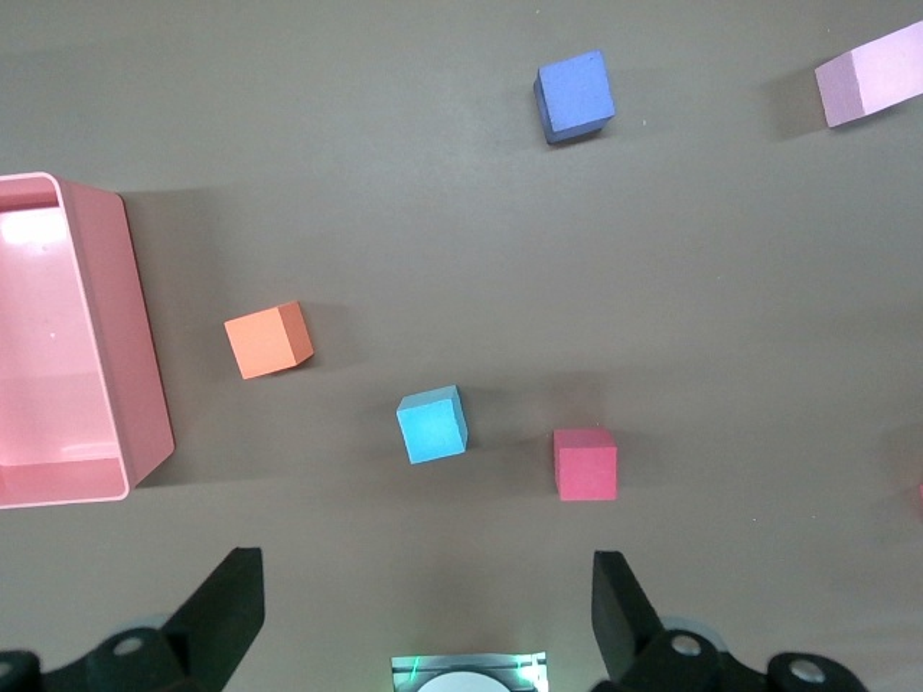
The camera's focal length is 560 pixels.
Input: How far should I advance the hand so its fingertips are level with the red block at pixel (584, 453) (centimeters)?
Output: Looks like 40.5 centimeters.
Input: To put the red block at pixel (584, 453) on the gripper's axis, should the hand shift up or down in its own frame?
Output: Shift down.
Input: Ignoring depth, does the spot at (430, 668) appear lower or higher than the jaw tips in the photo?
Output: The spot at (430, 668) is lower in the photo.
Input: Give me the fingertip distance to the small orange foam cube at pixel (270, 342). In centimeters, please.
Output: Around 44.8 centimeters, I'd say.
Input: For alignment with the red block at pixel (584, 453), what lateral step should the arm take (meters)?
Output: My estimate is 0.132 meters right.
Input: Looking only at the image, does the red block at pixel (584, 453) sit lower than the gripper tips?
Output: No.
